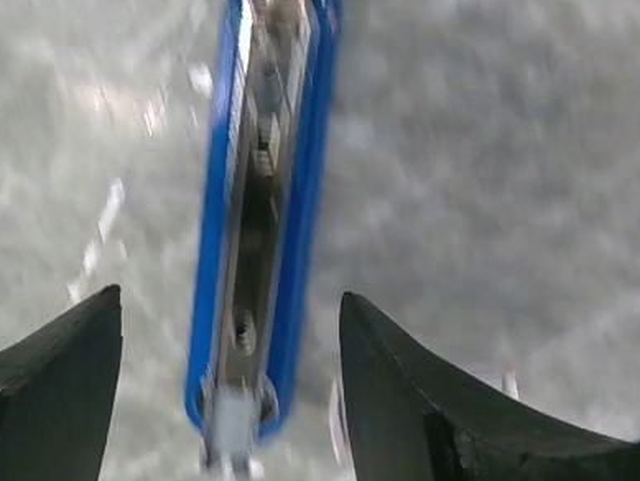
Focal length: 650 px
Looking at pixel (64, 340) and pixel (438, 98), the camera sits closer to pixel (64, 340).
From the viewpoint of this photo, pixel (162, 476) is 24.3 cm away.
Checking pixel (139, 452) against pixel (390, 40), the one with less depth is pixel (390, 40).
